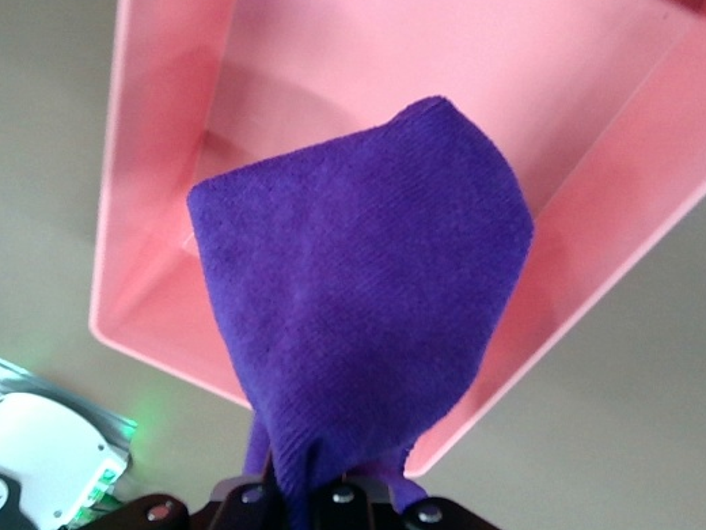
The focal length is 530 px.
Is the spot at pixel (250,44) in front of the spot at pixel (344,413), as seen from the camera?
No
Which is closer to the camera if you compare the spot at pixel (227,382) and the spot at pixel (424,283)?
The spot at pixel (424,283)
I need to know which is nearer the camera, the spot at pixel (234,36) or the spot at pixel (91,407).
The spot at pixel (234,36)
Depth to the spot at pixel (98,401), please.
About 57.7 cm
Using depth, how far is the spot at pixel (234,36) from the spot at pixel (91,407)?
About 46.6 cm
